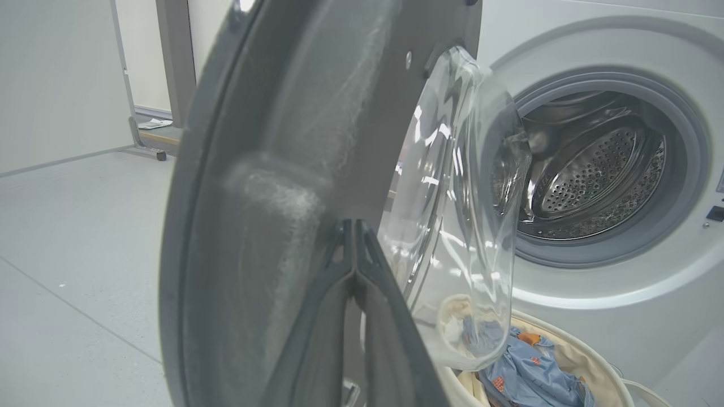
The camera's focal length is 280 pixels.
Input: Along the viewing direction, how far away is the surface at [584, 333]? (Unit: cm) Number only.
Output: 48
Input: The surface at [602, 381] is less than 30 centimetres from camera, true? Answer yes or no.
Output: No
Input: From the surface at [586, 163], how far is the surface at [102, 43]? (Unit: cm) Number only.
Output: 184
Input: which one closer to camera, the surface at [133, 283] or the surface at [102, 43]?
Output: surface at [133, 283]
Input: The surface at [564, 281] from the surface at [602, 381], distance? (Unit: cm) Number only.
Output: 15
